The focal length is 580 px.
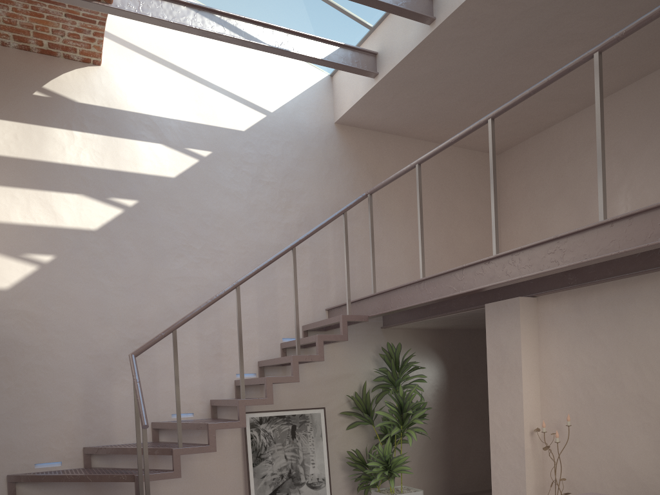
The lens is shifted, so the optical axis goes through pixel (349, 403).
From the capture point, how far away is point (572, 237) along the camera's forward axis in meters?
3.44

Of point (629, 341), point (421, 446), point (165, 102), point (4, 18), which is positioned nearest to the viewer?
point (629, 341)

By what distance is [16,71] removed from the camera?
4.95 meters

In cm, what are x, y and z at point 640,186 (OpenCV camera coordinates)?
(287, -214, 577)

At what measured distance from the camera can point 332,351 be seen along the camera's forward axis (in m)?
6.37

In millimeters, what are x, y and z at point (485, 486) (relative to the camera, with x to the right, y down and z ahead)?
(1711, 1046, 7393)

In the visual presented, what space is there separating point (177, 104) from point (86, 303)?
6.94 feet

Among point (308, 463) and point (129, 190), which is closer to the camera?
point (129, 190)

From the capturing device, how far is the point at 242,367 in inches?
195

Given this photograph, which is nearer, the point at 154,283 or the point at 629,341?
the point at 629,341

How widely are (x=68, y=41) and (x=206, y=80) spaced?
1237 mm

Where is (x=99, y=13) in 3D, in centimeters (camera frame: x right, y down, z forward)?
(-201, -312, 468)

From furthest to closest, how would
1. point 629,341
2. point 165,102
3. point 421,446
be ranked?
1. point 421,446
2. point 165,102
3. point 629,341

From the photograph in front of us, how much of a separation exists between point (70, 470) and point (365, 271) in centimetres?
364

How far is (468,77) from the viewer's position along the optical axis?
5.54 metres

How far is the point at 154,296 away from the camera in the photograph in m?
5.49

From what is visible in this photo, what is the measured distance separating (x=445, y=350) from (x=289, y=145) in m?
2.90

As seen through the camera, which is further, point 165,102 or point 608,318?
point 165,102

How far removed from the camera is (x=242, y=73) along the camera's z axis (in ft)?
19.3

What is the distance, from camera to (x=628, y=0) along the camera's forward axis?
4498 mm

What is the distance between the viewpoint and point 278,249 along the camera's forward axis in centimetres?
607

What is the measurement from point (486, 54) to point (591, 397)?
322cm

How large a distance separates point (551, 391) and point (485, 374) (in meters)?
2.85
